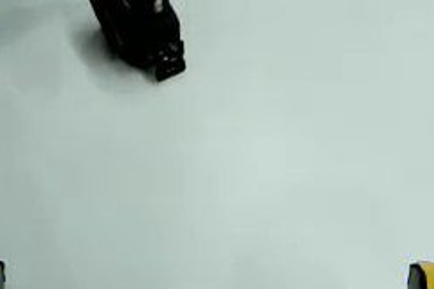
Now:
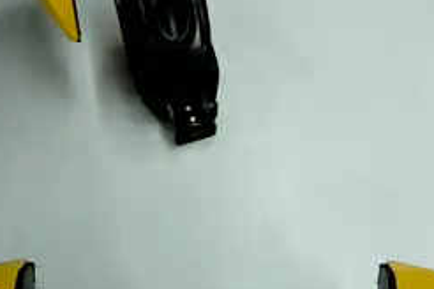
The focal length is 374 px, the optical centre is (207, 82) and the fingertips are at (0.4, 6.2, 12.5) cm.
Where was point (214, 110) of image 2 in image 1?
[181, 49]
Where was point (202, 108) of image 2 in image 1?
[171, 50]
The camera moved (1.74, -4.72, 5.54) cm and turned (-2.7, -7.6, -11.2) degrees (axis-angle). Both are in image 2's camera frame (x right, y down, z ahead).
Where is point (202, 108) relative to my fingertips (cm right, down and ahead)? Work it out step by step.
Match in image 1: (171, 50)
Lens distortion: small
Without the rotation = (171, 50) rotated by (2.7, 7.6, 11.2) degrees = (229, 31)
Shift in y = 31 − 108 = -77 px
Pixels from centre = 31 − 82 = -51 px
Depth = (focal length × move down − pixels from centre × move ahead) ÷ shift = (374 × (-4.72) − (-51) × 5.54) ÷ (-77) = (-1765.28 − (-282.54)) ÷ (-77) = -1482.74 ÷ (-77) = 19.3 cm
Right of the camera = (x − centre x) × depth ÷ focal length = (202 − 207) × 19.3 ÷ 374 = -0.3 cm
Down from the camera = (y − centre y) × depth ÷ focal length = (108 − 82) × 19.3 ÷ 374 = 1.3 cm
Offset = (right, down, depth) − fingertips = (-0.3, 1.3, 19.3) − (0.4, 6.2, 12.5) = (-0.7, -4.9, 6.8) cm
Would the fingertips close on that exact spot? no
